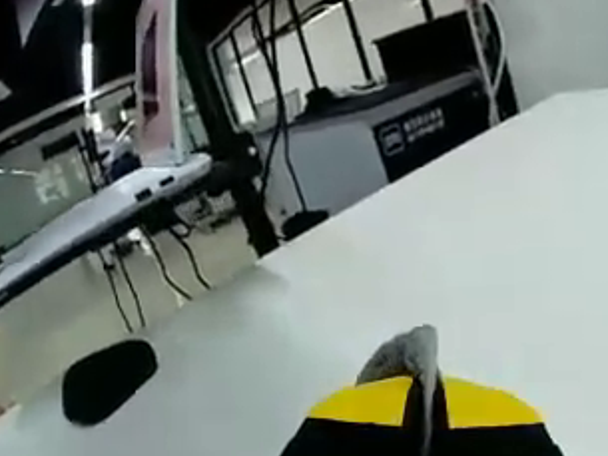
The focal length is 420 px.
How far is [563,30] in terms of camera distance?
6.033ft

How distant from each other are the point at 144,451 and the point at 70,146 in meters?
5.416

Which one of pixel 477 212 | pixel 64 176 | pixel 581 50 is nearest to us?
pixel 477 212

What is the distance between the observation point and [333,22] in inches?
158.49

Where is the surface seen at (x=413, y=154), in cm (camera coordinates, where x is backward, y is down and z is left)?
(-202.2, -36.8, -54.3)

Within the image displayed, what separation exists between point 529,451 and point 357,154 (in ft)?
6.701

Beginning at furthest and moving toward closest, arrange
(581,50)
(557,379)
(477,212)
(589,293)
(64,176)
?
(64,176) > (581,50) > (477,212) > (589,293) > (557,379)

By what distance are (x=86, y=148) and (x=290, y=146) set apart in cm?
339.6

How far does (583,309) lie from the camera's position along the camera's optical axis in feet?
0.623

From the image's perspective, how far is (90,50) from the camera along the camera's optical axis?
162.61 inches

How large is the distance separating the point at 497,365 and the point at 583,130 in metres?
0.451

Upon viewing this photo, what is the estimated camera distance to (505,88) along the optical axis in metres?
2.245

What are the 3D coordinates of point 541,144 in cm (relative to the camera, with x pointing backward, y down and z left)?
(-48.5, -11.0, -31.2)

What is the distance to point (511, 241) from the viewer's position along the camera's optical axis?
0.294 m

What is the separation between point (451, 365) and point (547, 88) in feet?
8.006

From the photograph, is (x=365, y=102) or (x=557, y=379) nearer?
(x=557, y=379)

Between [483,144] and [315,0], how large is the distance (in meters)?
4.197

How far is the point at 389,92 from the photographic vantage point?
2240 mm

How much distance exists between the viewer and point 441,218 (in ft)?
1.286

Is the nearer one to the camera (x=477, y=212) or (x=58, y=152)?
(x=477, y=212)

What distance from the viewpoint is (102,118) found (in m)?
4.901

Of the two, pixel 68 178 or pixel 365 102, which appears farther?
pixel 68 178

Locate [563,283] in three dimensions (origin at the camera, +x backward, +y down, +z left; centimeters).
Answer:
(-21.8, 3.8, -15.4)
